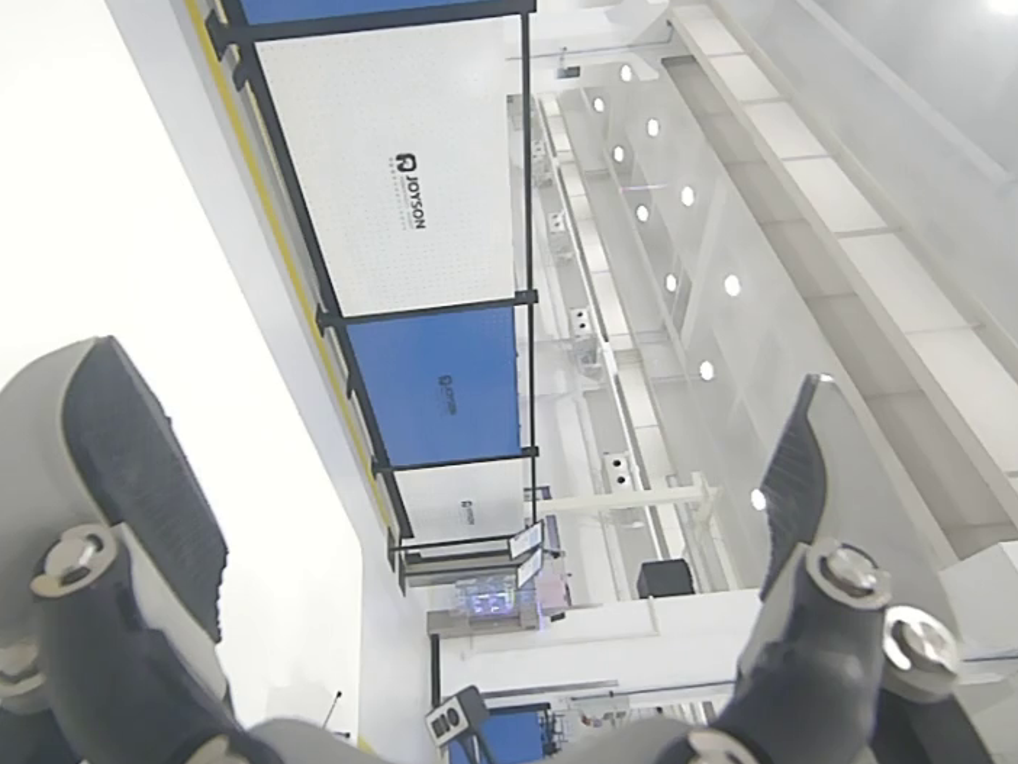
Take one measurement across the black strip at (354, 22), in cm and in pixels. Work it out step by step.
True span ≈ 106.1 cm
Edge pixels: (227, 37), (536, 2)
Span in the image = √((536 − 227)² + (37 − 2)²) = 311 px
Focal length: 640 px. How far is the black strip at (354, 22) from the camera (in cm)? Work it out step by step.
Depth = focal length × true span / span in the image = 640 × 106.1 / 311 = 218.3 cm
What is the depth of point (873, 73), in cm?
436.1
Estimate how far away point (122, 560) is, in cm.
7.6
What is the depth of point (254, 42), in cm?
223.9
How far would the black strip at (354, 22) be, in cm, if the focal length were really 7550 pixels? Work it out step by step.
Depth = focal length × true span / span in the image = 7550 × 106.1 / 311 = 2575.7 cm
